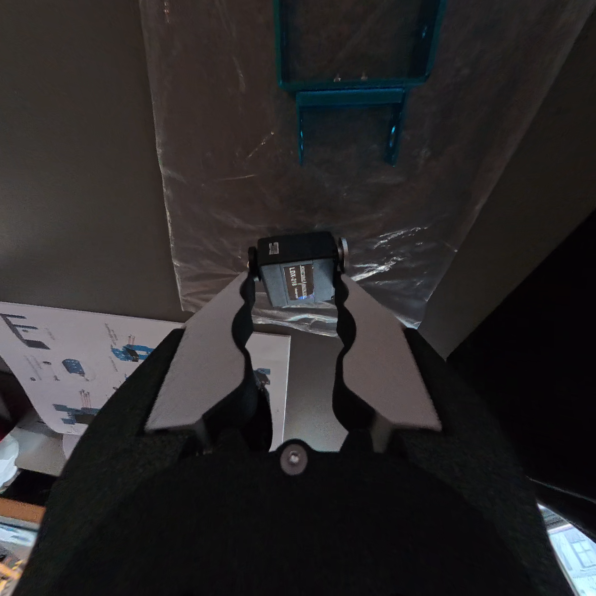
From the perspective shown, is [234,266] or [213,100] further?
[234,266]

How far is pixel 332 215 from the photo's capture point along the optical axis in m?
0.145

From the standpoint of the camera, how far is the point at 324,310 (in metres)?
0.183

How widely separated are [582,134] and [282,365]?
223 mm

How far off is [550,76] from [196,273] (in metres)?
0.205

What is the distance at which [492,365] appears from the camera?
0.181 meters

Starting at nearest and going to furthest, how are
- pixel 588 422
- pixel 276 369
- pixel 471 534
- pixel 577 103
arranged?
pixel 471 534
pixel 577 103
pixel 588 422
pixel 276 369

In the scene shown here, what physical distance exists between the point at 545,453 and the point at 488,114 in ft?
0.630

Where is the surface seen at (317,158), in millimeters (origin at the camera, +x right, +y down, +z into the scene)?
(10, -72, 130)

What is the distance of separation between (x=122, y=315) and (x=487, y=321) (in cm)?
28.1

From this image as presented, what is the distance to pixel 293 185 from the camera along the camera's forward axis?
138mm

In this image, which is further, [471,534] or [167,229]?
[167,229]

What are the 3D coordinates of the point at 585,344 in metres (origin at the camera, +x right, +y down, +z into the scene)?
(0.156, 0.025, 0.135)

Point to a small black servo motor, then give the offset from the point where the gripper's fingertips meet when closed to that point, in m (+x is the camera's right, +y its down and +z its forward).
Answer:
(296, 267), offset (-0.001, -0.001, -0.024)

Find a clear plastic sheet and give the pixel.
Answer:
(225, 200)

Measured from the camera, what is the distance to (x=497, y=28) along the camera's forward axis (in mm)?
99

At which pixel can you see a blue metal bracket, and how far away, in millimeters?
(351, 93), 96 millimeters

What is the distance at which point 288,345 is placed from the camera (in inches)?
8.09

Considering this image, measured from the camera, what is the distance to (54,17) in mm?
109

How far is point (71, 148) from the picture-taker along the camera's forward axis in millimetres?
138
